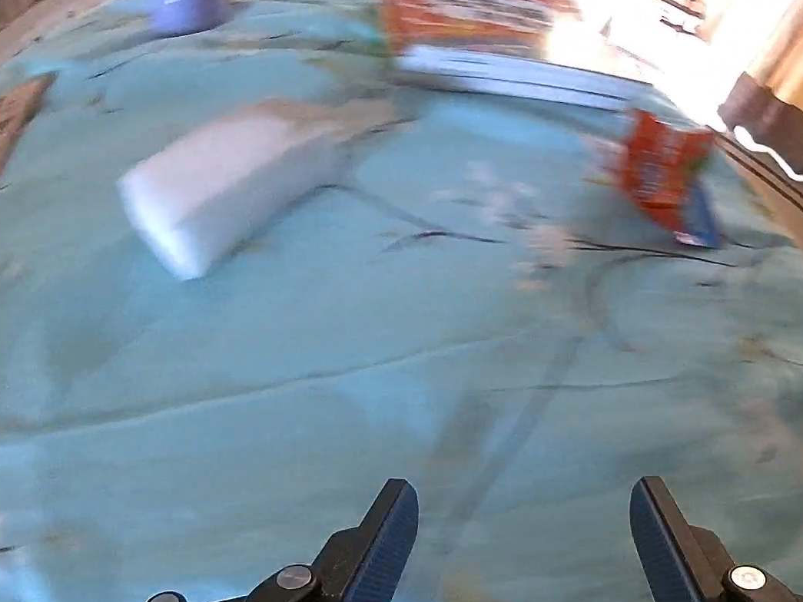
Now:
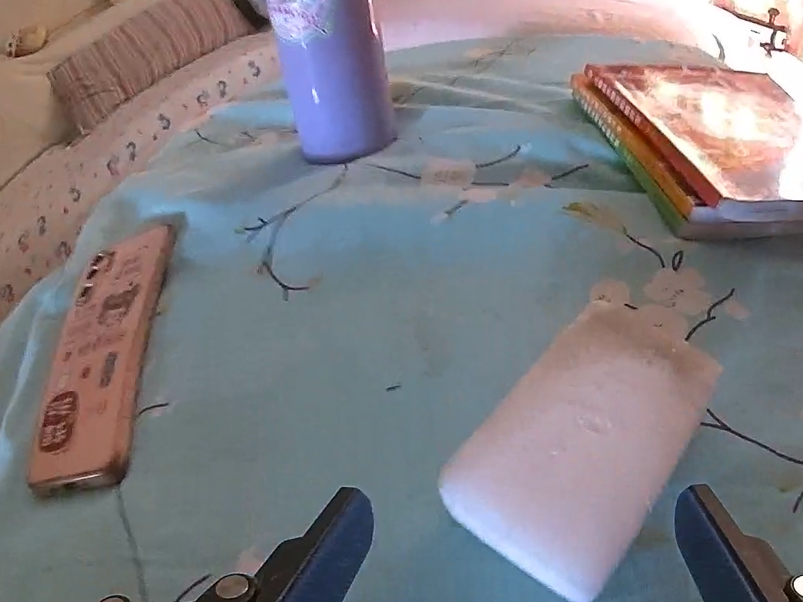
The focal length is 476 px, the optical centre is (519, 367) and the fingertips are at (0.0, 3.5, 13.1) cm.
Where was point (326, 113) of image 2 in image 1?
[173, 0]
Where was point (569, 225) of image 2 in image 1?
[303, 70]
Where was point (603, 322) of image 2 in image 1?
[267, 106]
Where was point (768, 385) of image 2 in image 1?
[411, 173]
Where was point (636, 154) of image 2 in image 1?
[386, 31]
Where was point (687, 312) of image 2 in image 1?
[362, 125]
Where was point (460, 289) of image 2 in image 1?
[207, 104]
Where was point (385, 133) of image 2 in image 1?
[215, 18]
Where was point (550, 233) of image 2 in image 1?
[285, 74]
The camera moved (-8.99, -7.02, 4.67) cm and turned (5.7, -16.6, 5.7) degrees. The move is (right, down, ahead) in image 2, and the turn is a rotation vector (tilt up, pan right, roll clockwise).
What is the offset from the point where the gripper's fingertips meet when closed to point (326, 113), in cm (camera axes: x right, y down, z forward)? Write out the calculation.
Match in image 1: (173, 0)
Lens distortion: too large to triangulate
Depth by eye ≈ 22.6 cm
Right of the camera ≈ -11.0 cm
Down from the camera ≈ -14.4 cm
From the fingertips = (right, down, depth) - fingertips = (-11.0, -14.4, 22.6) - (0.0, 3.5, 13.1) = (-11.0, -17.9, 9.5) cm
Would the fingertips close on that exact spot? no
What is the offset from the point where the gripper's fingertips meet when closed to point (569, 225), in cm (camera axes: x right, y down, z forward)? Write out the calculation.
Match in image 1: (303, 70)
Lens distortion: too large to triangulate
Depth by eye ≈ 20.2 cm
Right of the camera ≈ 2.2 cm
Down from the camera ≈ -6.3 cm
From the fingertips = (right, down, depth) - fingertips = (2.2, -6.3, 20.2) - (0.0, 3.5, 13.1) = (2.2, -9.8, 7.1) cm
Would the fingertips close on that exact spot? no
